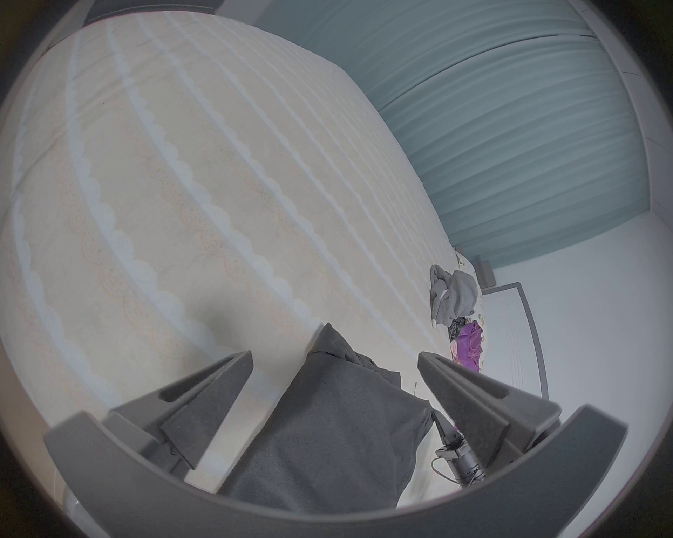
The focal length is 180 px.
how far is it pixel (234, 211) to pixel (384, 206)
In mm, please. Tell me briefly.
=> Pixel (234, 211) and pixel (384, 206) sit about 337 mm from each other.
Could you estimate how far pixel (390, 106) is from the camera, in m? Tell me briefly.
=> Looking through the camera, pixel (390, 106) is about 1.036 m away.
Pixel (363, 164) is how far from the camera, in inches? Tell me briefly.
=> The estimated depth of pixel (363, 164) from the camera is 15.5 in.
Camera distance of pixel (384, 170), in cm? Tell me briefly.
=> Pixel (384, 170) is at a depth of 50.1 cm.
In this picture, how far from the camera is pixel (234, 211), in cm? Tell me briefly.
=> Pixel (234, 211) appears at a camera distance of 15.1 cm.
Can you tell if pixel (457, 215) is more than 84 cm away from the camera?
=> Yes.
